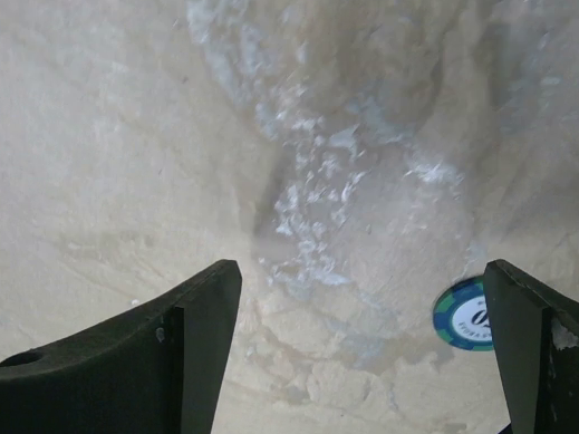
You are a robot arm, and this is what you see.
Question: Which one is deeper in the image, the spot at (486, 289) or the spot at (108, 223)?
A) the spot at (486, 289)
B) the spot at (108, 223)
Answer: B

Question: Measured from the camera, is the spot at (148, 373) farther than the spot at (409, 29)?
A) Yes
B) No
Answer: B

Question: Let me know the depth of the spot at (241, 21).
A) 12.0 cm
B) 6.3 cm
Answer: A

